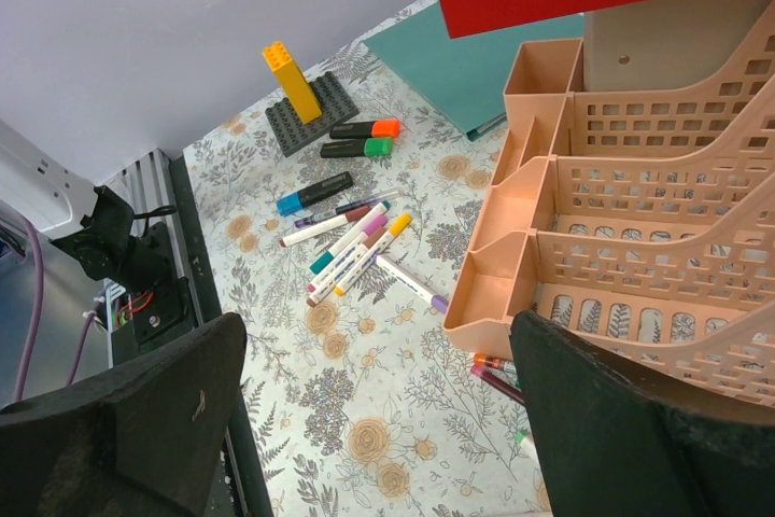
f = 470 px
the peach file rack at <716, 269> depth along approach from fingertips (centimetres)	13
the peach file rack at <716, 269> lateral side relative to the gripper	right
